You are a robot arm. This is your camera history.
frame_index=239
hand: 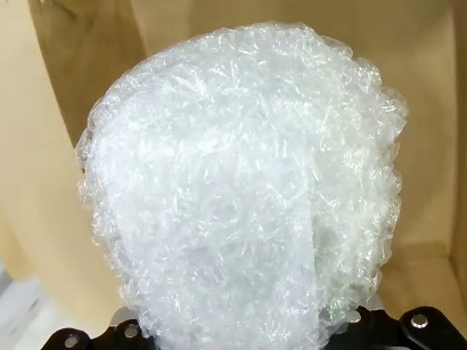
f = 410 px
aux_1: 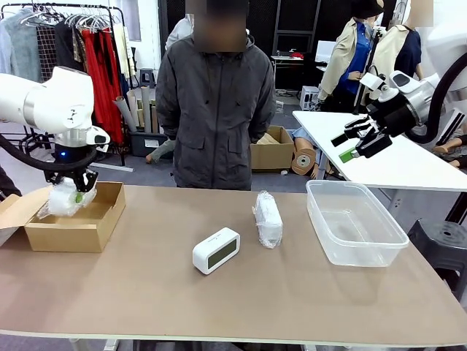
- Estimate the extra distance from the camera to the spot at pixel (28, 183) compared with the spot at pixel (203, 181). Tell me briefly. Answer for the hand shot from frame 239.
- It's 11.9 centimetres farther away.
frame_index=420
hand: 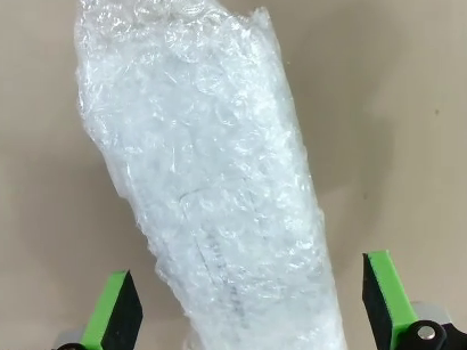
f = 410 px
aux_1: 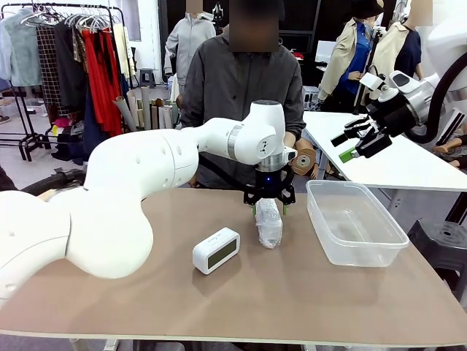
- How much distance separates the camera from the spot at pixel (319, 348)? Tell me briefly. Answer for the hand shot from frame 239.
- It's 9.5 centimetres away.
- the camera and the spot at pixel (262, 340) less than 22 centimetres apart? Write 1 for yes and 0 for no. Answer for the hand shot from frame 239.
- 1
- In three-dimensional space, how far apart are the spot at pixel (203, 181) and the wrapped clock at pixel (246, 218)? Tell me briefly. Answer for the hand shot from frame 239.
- Approximately 1.2 centimetres.
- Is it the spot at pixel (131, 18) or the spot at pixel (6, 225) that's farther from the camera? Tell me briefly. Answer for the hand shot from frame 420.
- Probably the spot at pixel (6, 225).
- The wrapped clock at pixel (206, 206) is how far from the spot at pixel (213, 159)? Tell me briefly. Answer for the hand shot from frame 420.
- 1.4 centimetres or so.
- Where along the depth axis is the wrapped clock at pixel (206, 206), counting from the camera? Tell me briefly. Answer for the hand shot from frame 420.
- The depth is 11.6 centimetres.
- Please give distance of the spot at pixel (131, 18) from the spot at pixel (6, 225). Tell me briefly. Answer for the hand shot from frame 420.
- I'd say 15.4 centimetres.
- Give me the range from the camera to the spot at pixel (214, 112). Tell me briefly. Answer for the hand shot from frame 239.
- 8.3 centimetres, roughly.
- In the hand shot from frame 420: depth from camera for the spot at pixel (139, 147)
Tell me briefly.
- The spot at pixel (139, 147) sits about 10.9 centimetres away.
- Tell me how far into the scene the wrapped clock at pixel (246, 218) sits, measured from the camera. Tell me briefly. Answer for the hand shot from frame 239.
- That's 8.6 centimetres.
